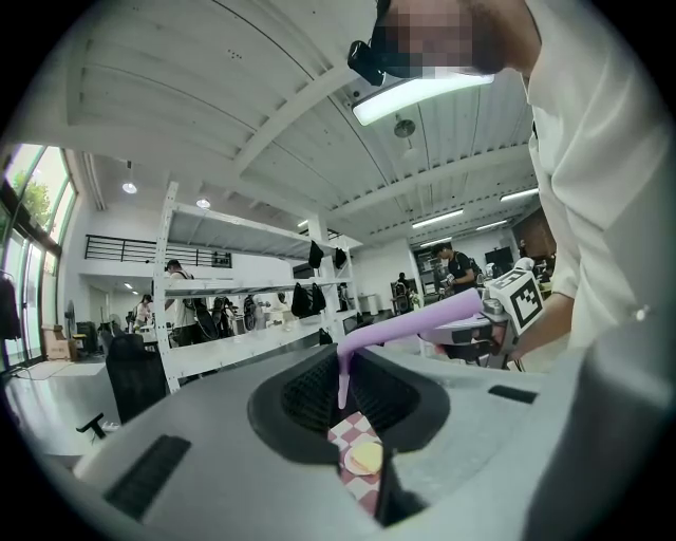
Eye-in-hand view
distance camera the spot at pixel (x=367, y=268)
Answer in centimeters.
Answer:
540cm
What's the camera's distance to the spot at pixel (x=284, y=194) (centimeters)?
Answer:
197cm
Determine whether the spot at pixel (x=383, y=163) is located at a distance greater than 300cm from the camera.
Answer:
no
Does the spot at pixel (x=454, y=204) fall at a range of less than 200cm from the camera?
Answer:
no
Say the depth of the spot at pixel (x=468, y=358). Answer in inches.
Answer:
8in
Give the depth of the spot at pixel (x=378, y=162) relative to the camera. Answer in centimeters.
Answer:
184cm
